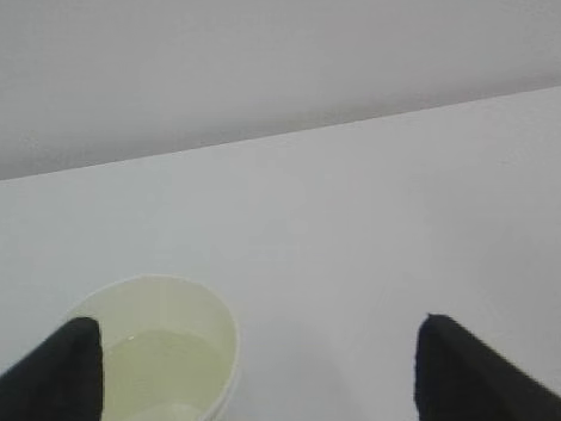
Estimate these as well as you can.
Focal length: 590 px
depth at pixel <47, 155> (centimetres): 47.1
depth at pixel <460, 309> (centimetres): 31.3
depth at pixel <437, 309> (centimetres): 31.4
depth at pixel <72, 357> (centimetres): 10.1
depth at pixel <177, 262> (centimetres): 34.8
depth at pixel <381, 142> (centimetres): 47.2
